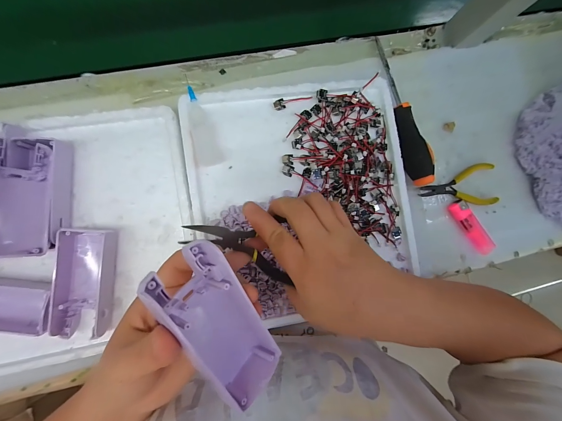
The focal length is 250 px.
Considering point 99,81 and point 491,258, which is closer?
point 99,81

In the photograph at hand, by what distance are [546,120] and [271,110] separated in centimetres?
34.6

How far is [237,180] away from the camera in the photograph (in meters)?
0.29

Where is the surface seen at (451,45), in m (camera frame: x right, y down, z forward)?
(0.232, -0.224, 0.335)

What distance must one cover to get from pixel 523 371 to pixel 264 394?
0.725 ft

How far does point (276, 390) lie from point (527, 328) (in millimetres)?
241

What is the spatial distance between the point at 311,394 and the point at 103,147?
311 mm

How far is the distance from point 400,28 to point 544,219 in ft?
1.07

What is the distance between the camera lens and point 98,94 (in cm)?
28.9

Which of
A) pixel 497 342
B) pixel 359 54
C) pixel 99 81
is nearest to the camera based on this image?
pixel 497 342

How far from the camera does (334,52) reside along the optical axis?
326 mm

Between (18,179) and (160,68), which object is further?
(160,68)

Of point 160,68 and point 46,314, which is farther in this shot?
point 160,68

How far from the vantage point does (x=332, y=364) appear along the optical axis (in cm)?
20.6

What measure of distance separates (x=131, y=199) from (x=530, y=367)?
40.9cm

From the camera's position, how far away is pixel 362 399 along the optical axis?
184 millimetres

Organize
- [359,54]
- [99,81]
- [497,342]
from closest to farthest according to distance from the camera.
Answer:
[497,342], [99,81], [359,54]

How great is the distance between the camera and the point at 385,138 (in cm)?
30.7

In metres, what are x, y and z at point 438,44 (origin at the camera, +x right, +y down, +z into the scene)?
(0.215, -0.227, 0.337)

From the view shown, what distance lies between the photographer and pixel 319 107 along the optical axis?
297 millimetres

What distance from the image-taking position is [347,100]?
30.2 centimetres

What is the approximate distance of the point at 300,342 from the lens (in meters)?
0.23

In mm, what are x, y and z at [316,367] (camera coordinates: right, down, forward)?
(29, 128, 202)
